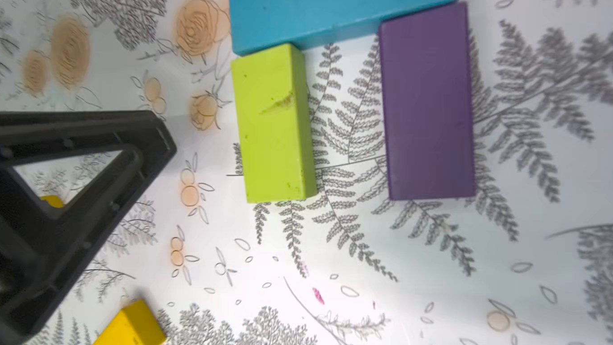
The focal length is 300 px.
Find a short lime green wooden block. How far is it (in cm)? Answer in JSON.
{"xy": [271, 90], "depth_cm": 12.3}
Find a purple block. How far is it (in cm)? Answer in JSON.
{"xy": [423, 39], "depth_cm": 9.9}
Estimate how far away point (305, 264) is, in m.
0.141
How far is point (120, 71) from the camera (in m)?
0.174
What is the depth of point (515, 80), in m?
0.103
